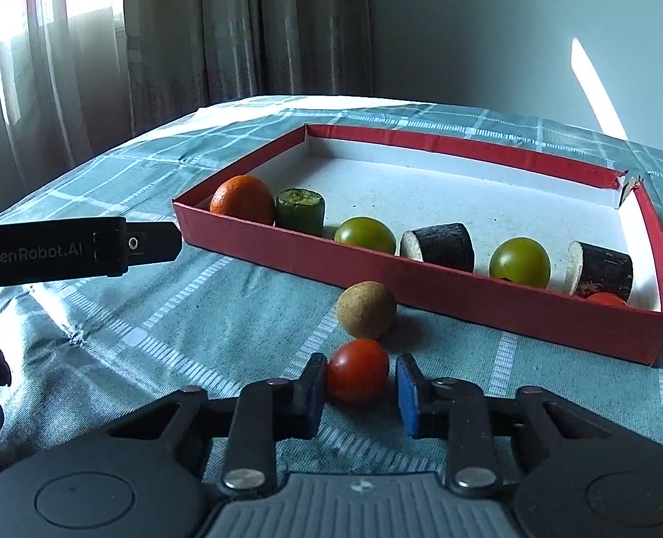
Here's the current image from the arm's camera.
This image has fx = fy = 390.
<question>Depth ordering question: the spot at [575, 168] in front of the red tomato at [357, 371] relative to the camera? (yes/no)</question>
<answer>No</answer>
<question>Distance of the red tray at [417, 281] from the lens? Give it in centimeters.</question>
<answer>Maybe 18.3 cm.</answer>
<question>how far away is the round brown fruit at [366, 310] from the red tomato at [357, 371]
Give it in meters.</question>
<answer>0.047 m</answer>
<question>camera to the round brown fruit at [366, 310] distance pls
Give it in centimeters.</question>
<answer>Roughly 17.2 cm.</answer>
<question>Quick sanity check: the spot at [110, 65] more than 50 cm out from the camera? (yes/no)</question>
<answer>Yes</answer>
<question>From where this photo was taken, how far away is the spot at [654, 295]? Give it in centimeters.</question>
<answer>I'd estimate 16.4 cm.</answer>
